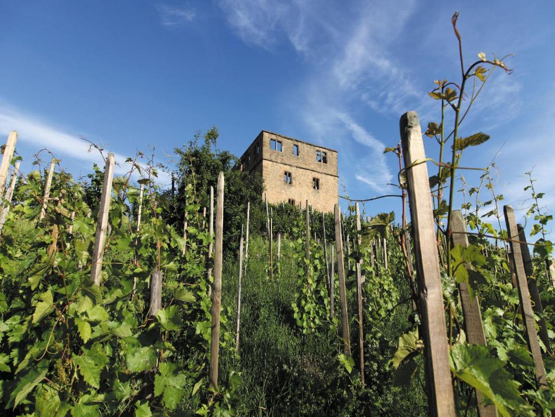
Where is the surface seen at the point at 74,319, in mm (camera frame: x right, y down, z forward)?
(-1237, 672, 1850)

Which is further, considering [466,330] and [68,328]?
[68,328]

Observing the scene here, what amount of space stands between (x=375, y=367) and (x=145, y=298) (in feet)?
9.58

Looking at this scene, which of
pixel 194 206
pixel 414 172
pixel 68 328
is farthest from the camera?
pixel 194 206

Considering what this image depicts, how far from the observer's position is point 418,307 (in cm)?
109

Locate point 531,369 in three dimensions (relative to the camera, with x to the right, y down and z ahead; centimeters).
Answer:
(178, 112, 215)

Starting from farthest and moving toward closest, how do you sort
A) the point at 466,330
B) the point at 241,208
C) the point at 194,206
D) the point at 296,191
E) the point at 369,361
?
the point at 296,191 → the point at 241,208 → the point at 194,206 → the point at 369,361 → the point at 466,330

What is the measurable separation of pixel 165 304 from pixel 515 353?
8.35ft

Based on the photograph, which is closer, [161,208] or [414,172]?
[414,172]

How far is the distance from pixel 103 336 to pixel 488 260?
243 cm

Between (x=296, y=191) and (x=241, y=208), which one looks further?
(x=296, y=191)

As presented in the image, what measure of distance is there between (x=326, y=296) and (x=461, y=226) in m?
3.56

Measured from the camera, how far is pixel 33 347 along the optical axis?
1.83 meters

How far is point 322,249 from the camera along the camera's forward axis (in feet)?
18.9

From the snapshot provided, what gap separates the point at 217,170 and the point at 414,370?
44.2 feet

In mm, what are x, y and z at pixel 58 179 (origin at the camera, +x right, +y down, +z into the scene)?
(-2331, -311, 3234)

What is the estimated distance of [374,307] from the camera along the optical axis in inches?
167

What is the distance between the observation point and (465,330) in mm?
1442

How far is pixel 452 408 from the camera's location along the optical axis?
0.97 m

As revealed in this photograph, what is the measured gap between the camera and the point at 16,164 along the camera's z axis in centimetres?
663

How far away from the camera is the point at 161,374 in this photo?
1.87 m

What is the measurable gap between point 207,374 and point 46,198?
2.06 m

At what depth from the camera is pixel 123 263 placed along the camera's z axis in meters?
2.12
